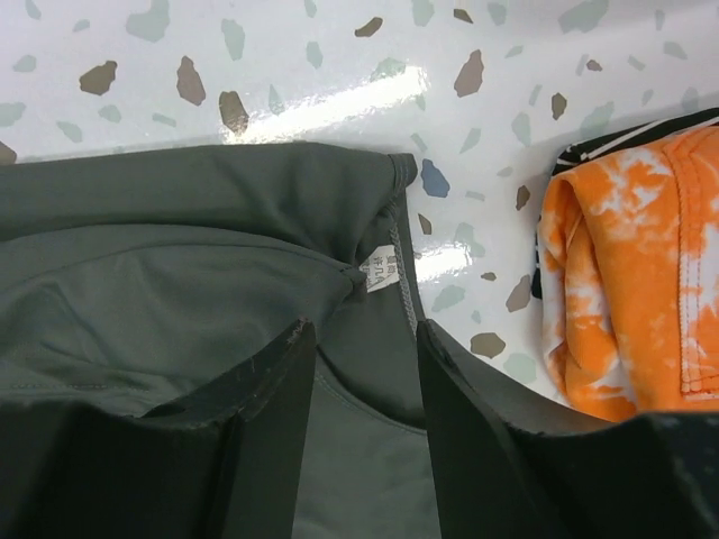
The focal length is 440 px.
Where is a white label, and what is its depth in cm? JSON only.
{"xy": [381, 272], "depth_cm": 23.6}
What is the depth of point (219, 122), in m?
0.209
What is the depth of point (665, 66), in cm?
22.5
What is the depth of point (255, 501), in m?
0.076
